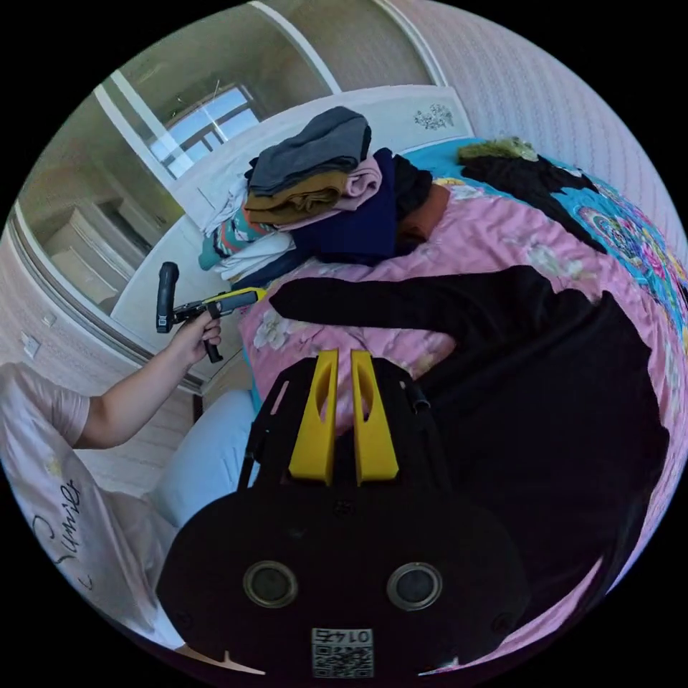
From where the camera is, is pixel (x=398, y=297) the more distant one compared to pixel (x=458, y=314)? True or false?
True

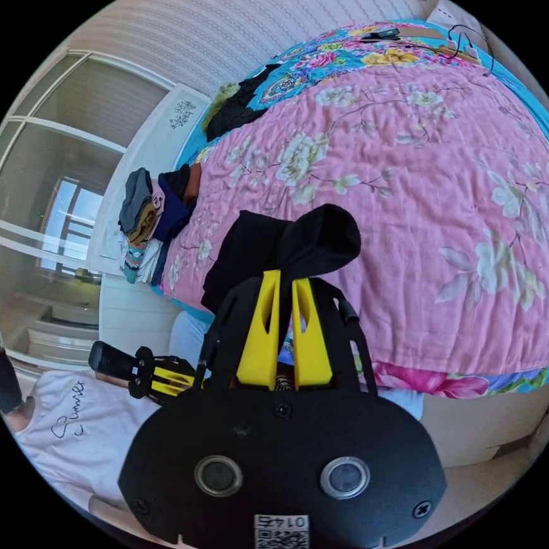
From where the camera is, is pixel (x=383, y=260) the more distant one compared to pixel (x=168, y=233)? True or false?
False

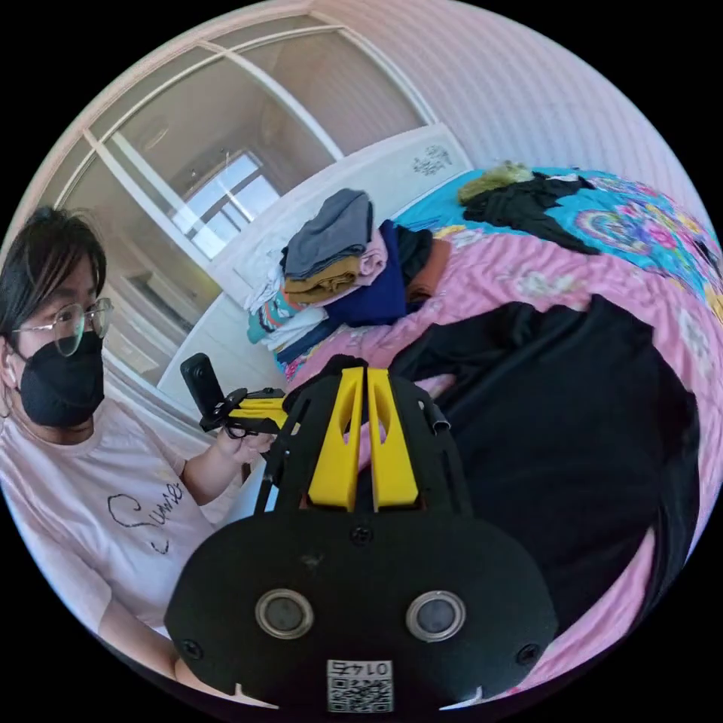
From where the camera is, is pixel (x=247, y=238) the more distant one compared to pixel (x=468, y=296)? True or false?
True

